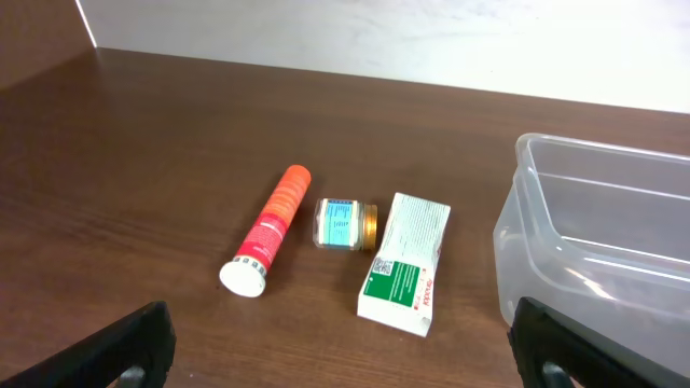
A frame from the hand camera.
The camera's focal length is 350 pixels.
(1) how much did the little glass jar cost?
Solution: can't tell from the photo
(2) left or right of the gripper, the orange tube at [270, 225]?
Solution: Left
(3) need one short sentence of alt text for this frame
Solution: A red-orange tube, a small jar and a white and green box lie on a dark wooden table beside a clear plastic bin.
(4) How far would my fingertips travel in a straight line to get to the small jar at [345, 224]? [millimetres]
Solution: Around 188 millimetres
(5) Gripper pointing at the green-and-white box at [406, 264] with under 40 millimetres of offset from its axis?
Solution: No
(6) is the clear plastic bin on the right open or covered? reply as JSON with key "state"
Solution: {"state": "open"}
